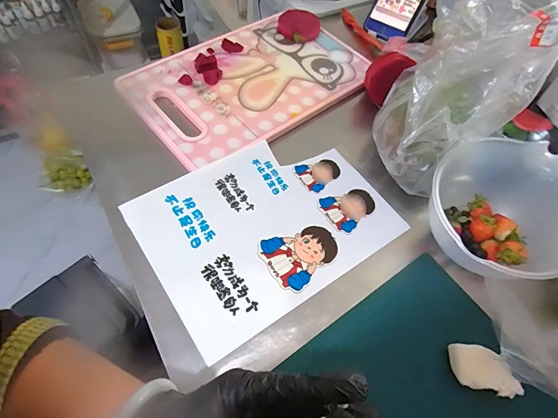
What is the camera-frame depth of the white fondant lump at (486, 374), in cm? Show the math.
Edge pixels: (448, 345), (523, 394)
Actual size parallel to the image plane ≈ 8.9 cm
Size in pixels = sqrt((523 - 448)^2 + (394 - 345)^2) = 90 px
Focal length ≈ 350 px
Depth = focal length * actual size / size in pixels = 350 * 8.9 / 90 = 34.6 cm
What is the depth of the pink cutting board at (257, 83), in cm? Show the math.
Edge pixels: (150, 128), (352, 48)
Actual size parallel to the image plane ≈ 33.5 cm
Size in pixels = sqrt((352 - 150)^2 + (128 - 48)^2) = 217 px
Depth = focal length * actual size / size in pixels = 350 * 33.5 / 217 = 54.0 cm
